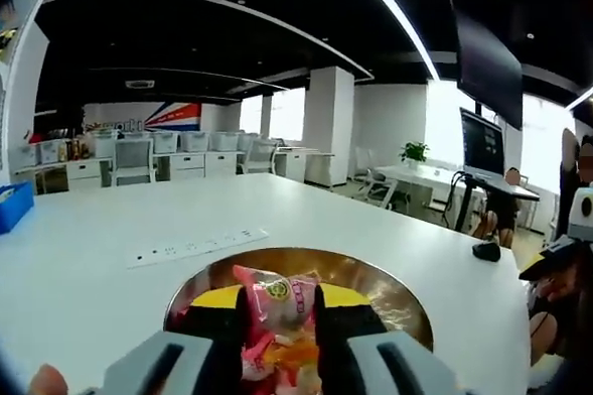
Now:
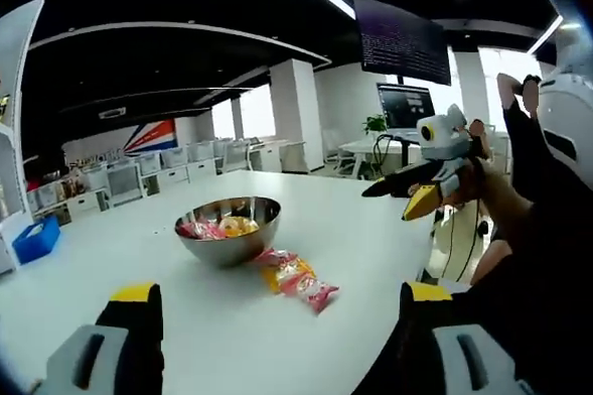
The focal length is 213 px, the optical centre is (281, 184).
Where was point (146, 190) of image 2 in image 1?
[155, 171]
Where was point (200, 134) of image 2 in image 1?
[225, 125]
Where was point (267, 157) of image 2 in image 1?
[292, 163]
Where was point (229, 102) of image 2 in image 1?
[260, 98]
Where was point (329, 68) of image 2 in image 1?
[371, 83]
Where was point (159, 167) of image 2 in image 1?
[175, 149]
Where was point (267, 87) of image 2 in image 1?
[303, 90]
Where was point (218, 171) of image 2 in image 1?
[239, 168]
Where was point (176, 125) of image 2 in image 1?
[202, 110]
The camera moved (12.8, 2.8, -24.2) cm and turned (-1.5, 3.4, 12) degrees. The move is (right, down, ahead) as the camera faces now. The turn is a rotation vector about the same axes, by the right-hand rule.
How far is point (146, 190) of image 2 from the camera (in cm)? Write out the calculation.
In image 1: (155, 171)
Lens distortion: too large to triangulate
Depth by eye ≈ 210.8 cm
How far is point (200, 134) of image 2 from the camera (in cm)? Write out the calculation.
In image 1: (225, 125)
Lens distortion: too large to triangulate
Depth by eye ≈ 663.7 cm
